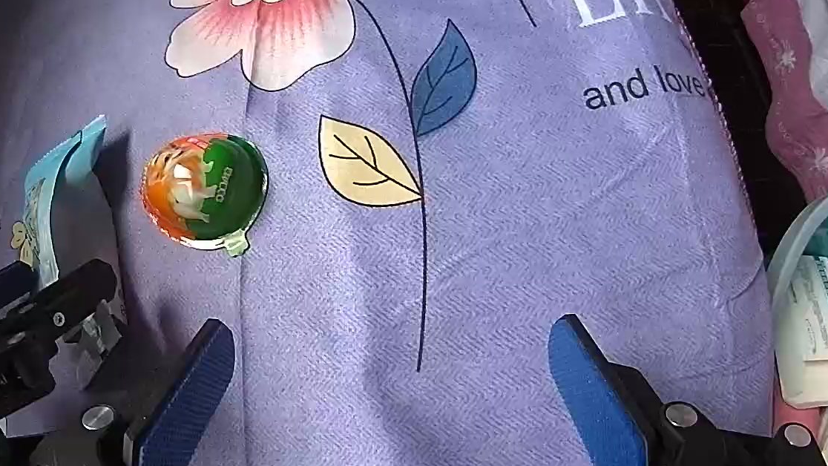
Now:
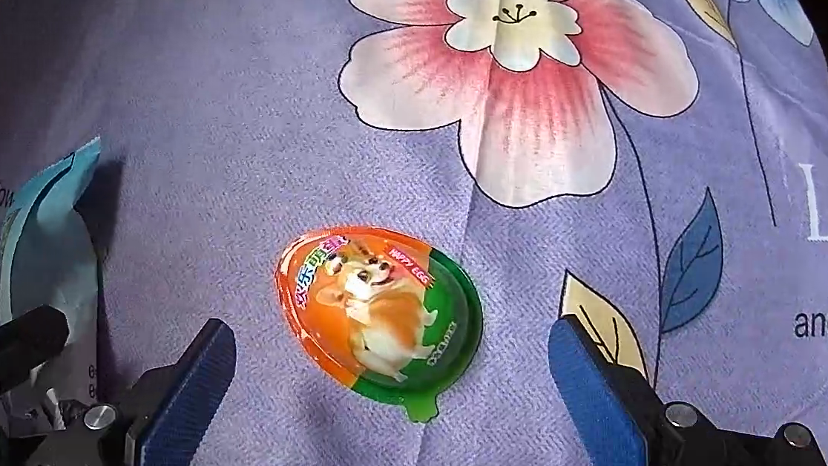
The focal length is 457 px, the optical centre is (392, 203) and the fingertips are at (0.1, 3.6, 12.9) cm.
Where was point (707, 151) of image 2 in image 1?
out of view
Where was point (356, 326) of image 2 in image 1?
[167, 189]
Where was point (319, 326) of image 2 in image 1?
[155, 201]
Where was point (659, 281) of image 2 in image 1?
[407, 100]
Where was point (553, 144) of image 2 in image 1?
[303, 37]
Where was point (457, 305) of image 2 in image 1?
[236, 158]
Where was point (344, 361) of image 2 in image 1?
[174, 219]
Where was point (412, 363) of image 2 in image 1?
[205, 202]
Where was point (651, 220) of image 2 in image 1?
[392, 59]
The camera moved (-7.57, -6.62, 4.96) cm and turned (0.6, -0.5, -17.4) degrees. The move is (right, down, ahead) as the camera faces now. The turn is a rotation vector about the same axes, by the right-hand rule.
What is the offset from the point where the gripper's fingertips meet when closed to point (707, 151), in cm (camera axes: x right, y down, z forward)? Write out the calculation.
Same point in image 1: out of view, so can't triangulate
Estimated depth ~ 16.0 cm
Right of the camera ~ 13.4 cm
Down from the camera ~ -2.2 cm
Offset = (right, down, depth) - fingertips = (13.4, -2.2, 16.0) - (0.1, 3.6, 12.9) = (13.3, -5.8, 3.1) cm
Between the fingers? no
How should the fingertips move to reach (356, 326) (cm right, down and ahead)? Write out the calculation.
Same point in image 1: (167, 189)
Lens distortion: noticeable, but triangulation still works here
Without the rotation = (167, 189) rotated by (-0.6, 0.5, 17.4) degrees = (186, 128)
Shift in y = 128 - 326 = -198 px
Pixels from centre = 128 - 203 = -75 px
Depth = (focal length * move down - pixels from centre * move ahead) / shift = (457 * (-6.62) - (-75) * 4.96) / (-198) = (-3025.34 - (-372)) / (-198) = -2653.34 / (-198) = 13.4 cm
Right of the camera = (x - centre x) * depth / focal length = (356 - 392) * 13.4 / 457 = -1.1 cm
Down from the camera = (y - centre y) * depth / focal length = (326 - 203) * 13.4 / 457 = 3.6 cm
Offset = (right, down, depth) - fingertips = (-1.1, 3.6, 13.4) - (0.1, 3.6, 12.9) = (-1.2, 0.0, 0.5) cm
Between the fingers? yes
